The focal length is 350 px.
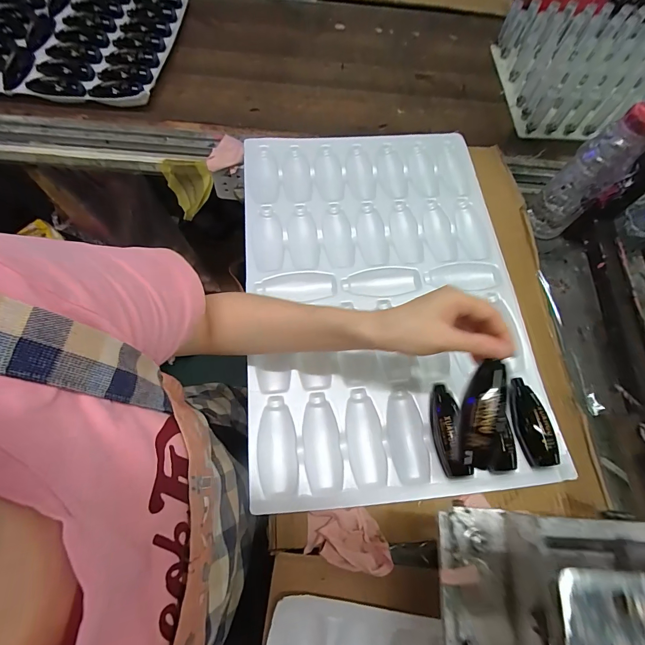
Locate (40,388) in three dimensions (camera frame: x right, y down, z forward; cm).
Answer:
(-14.2, 3.3, 17.6)

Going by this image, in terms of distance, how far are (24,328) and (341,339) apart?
0.753 ft

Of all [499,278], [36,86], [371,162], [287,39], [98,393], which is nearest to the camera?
[98,393]

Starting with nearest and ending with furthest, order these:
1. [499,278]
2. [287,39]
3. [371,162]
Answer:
[499,278]
[371,162]
[287,39]

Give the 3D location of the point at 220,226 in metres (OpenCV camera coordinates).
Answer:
(-0.408, -0.384, 1.403)

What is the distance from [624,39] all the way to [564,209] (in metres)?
0.565

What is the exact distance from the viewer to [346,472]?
400mm

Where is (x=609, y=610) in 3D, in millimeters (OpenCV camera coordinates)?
(91, 91, 111)

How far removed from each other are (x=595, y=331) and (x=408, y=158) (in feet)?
1.256

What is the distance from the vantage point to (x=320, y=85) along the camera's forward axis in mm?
725

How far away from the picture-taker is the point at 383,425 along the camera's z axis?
42.6 cm

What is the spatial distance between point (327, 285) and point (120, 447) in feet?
1.085

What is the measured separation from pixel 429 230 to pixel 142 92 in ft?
1.927

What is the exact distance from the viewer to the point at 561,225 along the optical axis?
53.2 centimetres

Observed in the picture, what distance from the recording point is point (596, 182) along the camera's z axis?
459 millimetres

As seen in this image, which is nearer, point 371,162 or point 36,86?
point 371,162

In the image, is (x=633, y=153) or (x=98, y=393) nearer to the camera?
(x=98, y=393)

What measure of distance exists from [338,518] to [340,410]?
115 mm

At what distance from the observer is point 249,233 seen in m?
0.517

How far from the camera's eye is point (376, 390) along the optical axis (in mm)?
436

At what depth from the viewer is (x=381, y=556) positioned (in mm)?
373

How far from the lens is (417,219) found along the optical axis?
535 mm

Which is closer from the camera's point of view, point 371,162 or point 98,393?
point 98,393
